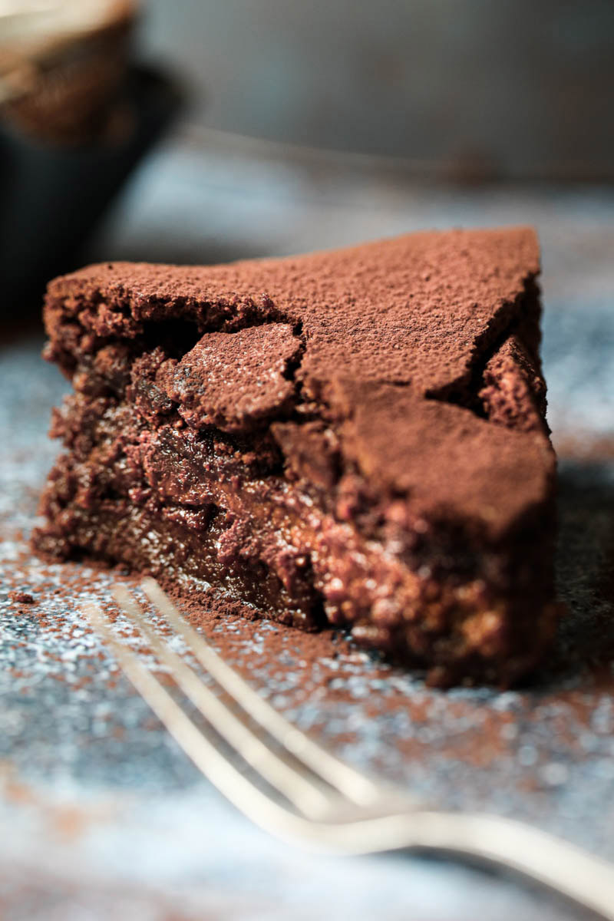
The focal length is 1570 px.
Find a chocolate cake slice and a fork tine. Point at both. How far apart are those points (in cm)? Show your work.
Chocolate cake slice: pixel (321, 441), depth ≈ 22.9 cm
Fork tine: pixel (264, 709), depth ≈ 21.6 cm
Difference in the image plane ≈ 3.8 cm
Depth difference = 22.9 − 21.6 = 1.3 cm
Straight-line distance = √(difference in the image plane² + depth difference²) = √(3.8² + 1.3²) = 4.0 cm
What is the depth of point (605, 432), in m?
0.32
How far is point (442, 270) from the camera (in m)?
0.28
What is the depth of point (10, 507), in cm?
29.3
